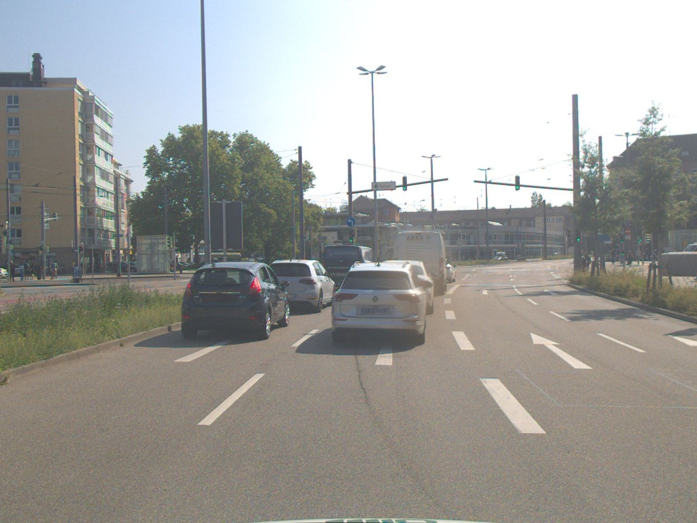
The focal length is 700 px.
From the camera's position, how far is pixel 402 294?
12.2 m

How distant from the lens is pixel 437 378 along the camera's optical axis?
8995 mm

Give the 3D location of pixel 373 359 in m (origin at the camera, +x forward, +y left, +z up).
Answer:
(10.80, -0.38, -1.43)

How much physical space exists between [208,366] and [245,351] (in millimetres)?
1545

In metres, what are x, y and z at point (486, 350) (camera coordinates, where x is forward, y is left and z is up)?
(12.18, -2.38, -1.47)

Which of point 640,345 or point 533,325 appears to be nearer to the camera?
point 640,345

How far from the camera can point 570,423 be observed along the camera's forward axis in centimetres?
661

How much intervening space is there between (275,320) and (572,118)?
3375 centimetres

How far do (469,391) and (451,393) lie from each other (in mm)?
291

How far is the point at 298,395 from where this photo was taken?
7.92 meters

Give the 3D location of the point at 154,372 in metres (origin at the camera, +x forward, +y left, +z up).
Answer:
(9.48, 2.62, -1.43)

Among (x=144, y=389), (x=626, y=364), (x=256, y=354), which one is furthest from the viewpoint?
(x=256, y=354)

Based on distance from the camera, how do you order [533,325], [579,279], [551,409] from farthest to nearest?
[579,279]
[533,325]
[551,409]

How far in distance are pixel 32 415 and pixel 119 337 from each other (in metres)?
5.71

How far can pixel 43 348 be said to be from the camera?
977 cm

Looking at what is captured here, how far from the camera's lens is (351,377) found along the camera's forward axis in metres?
9.15

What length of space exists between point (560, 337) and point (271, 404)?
26.9 ft

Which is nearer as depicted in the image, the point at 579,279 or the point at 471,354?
the point at 471,354

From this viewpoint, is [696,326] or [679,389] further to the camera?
[696,326]

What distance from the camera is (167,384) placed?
8544mm

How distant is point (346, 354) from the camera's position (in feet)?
37.2

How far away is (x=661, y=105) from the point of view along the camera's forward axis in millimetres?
23868

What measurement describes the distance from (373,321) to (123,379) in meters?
4.69
